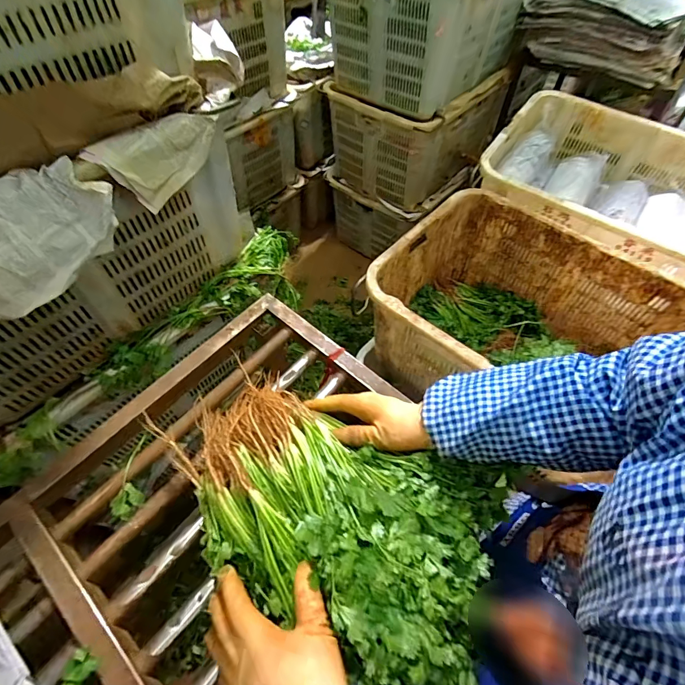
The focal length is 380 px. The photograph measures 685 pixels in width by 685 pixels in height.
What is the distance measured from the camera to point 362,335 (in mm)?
1465

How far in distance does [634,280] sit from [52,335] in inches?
44.88

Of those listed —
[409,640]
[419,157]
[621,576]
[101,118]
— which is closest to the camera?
[621,576]

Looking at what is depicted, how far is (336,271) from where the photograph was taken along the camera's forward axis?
180.6 cm

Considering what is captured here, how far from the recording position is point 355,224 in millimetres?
1648

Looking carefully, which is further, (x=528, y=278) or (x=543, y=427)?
(x=528, y=278)

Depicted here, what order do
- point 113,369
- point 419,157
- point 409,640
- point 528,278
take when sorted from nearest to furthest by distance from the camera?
point 409,640 < point 113,369 < point 528,278 < point 419,157

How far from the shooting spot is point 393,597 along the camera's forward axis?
0.351m

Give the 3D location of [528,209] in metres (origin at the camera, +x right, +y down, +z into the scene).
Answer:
(0.484, -0.348, 0.966)

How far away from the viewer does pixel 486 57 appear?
123.1 cm

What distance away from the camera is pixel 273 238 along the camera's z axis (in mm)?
863

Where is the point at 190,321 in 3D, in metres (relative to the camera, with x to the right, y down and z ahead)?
(-0.296, -0.045, 0.748)

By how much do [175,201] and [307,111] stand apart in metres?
1.008

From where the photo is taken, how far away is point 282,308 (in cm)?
62.6

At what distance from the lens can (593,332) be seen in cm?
99.7

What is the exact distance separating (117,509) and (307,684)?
0.325 meters

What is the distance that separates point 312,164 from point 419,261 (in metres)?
0.891

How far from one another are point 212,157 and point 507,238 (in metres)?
0.752

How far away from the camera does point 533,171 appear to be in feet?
3.497

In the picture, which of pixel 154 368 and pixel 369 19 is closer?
pixel 154 368

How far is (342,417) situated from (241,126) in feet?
3.546

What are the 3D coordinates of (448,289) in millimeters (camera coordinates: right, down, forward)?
(327, -165, 1162)
